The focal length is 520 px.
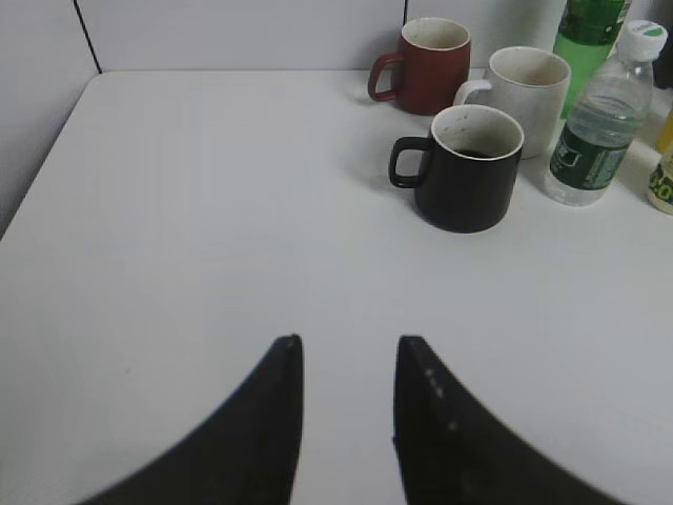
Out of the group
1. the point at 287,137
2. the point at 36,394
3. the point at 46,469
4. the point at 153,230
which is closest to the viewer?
the point at 46,469

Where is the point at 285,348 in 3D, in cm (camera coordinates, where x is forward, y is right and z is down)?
(10.9, -1.1, 2.4)

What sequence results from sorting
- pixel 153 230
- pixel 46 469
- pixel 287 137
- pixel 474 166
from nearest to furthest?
pixel 46 469
pixel 474 166
pixel 153 230
pixel 287 137

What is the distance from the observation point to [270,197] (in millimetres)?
512

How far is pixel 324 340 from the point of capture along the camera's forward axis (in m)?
0.400

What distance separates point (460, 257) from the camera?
0.461 m

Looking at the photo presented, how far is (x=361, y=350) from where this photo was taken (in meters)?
0.394

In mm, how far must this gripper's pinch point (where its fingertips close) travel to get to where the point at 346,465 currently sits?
244

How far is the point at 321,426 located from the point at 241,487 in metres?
0.306

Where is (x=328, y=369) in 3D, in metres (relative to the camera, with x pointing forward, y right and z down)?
(0.382, -0.006, 0.100)

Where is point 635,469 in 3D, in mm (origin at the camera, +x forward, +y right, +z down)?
(336, 193, 151)

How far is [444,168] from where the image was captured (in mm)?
444

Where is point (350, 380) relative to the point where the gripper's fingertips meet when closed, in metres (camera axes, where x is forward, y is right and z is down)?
(0.257, 0.007, 0.070)

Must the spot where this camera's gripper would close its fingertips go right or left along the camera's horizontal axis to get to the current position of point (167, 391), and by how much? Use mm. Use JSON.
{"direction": "left", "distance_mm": 123}

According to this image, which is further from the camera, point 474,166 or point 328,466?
point 474,166

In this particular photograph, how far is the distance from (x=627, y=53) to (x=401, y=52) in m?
0.240

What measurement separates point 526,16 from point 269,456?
2.287 ft

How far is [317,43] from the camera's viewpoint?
663 millimetres

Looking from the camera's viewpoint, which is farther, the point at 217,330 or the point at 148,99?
the point at 148,99

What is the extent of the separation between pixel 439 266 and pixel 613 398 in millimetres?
161

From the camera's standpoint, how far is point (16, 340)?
1.300 feet

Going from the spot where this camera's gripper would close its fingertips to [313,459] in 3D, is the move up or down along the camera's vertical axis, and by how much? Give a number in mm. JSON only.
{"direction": "down", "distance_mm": 111}

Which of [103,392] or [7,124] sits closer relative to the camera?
[103,392]

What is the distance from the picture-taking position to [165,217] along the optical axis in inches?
19.29

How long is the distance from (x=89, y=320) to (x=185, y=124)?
0.269 m

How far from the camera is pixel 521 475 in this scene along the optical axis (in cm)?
6.7

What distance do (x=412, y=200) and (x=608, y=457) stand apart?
10.51 inches
